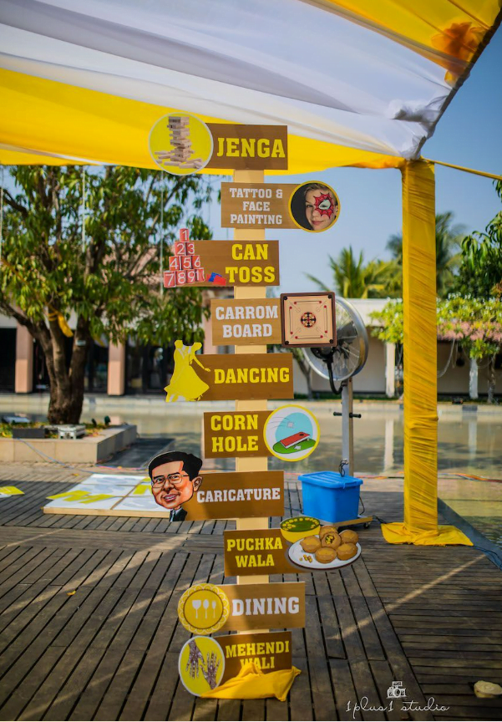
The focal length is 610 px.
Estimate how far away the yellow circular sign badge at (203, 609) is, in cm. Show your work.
Endpoints: (177, 609), (229, 609)
True size ≈ 25.5 cm
Size in pixels = 229 − 177 = 52 px
Depth = focal length × true size / size in pixels = 610 × 25.5 / 52 = 299.1 cm
